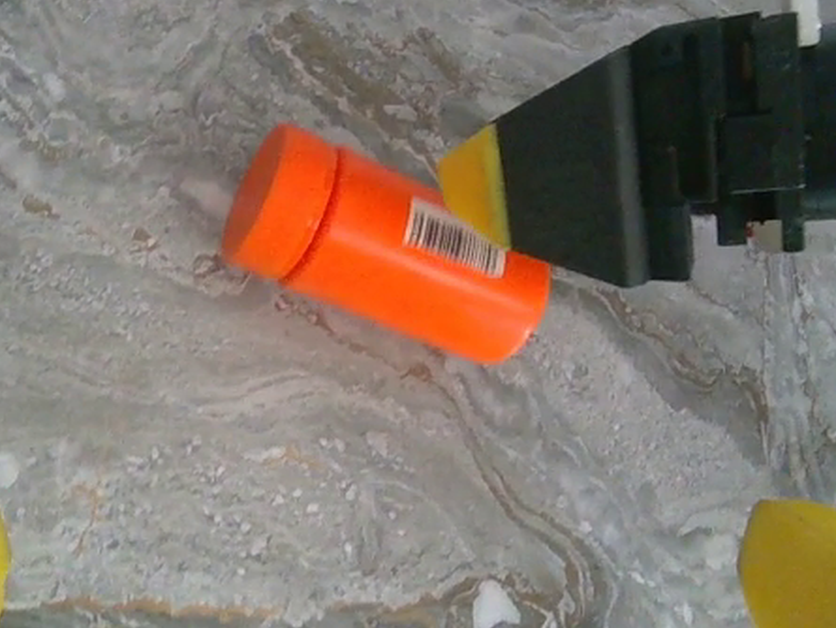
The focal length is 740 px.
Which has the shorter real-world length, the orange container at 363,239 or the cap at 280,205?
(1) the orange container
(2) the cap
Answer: 2
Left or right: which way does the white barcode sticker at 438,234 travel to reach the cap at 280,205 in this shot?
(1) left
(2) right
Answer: 1
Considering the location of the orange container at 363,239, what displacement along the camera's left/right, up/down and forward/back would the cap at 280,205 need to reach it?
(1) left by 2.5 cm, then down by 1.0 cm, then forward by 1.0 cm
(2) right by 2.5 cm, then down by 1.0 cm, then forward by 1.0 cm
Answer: 2
